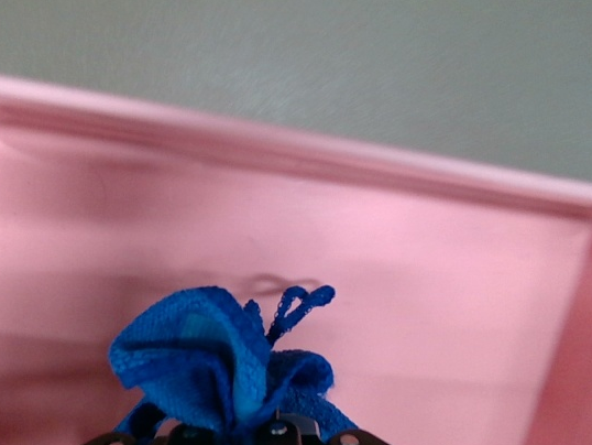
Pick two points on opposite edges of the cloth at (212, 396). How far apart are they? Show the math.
Physical size ≈ 6.8 cm
Edge pixels: (133, 409), (332, 377)
Apparent size = √((332 − 133)² + (409 − 377)²) = 202 px
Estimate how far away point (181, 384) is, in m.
0.12
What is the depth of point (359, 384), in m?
0.23
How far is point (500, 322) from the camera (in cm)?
22.5
